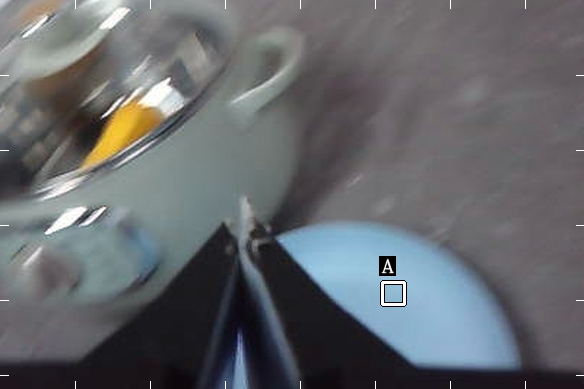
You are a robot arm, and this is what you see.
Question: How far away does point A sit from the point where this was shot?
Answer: 39.0cm

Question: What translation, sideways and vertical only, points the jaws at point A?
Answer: 9.0cm right, then 17.0cm down

